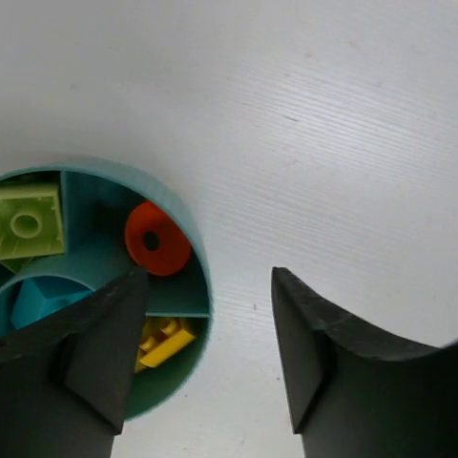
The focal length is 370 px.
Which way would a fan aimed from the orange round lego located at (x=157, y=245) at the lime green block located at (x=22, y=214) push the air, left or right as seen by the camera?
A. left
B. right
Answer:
A
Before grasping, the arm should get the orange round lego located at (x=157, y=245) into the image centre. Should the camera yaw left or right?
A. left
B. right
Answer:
A
